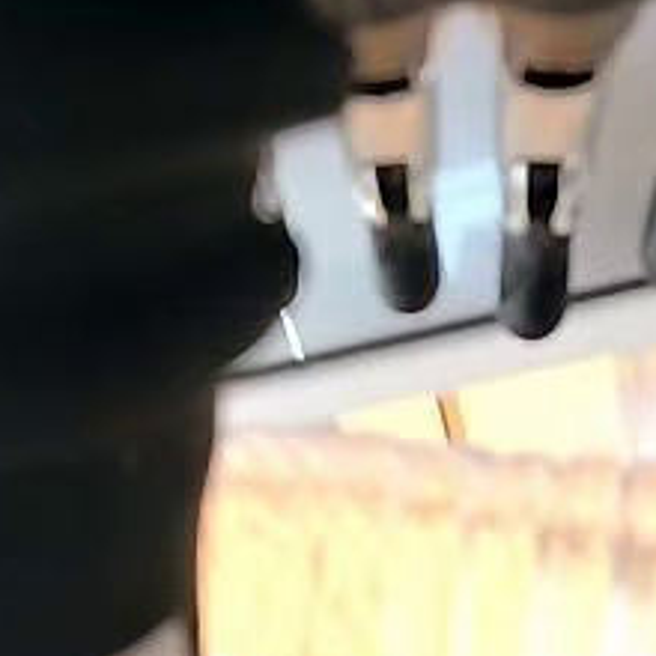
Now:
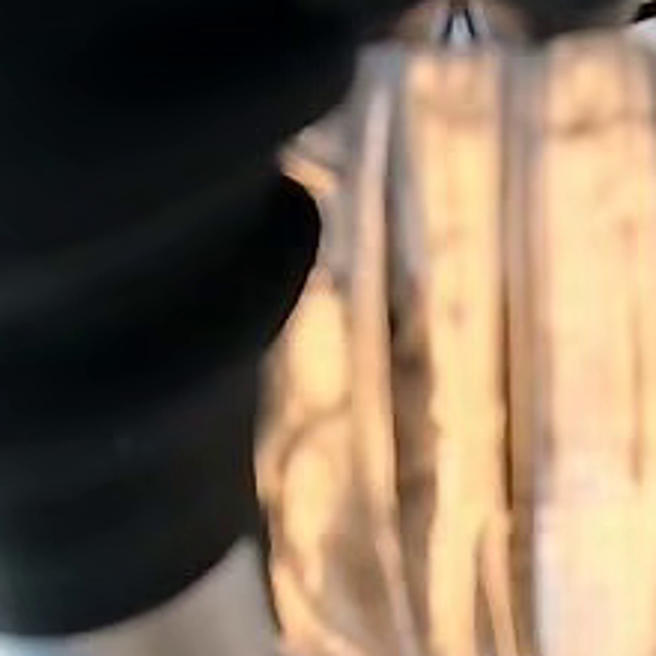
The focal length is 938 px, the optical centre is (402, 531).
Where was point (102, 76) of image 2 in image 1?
on the gripper
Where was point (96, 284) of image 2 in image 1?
on the gripper
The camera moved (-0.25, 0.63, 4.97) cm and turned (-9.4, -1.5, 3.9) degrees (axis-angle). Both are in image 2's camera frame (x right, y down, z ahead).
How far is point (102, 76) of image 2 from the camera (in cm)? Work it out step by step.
In image 1: it moves with the camera, so can't triangulate
Depth by eye ≈ 5.6 cm
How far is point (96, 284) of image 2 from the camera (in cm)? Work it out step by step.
In image 1: it moves with the camera, so can't triangulate
Depth by eye ≈ 6.9 cm
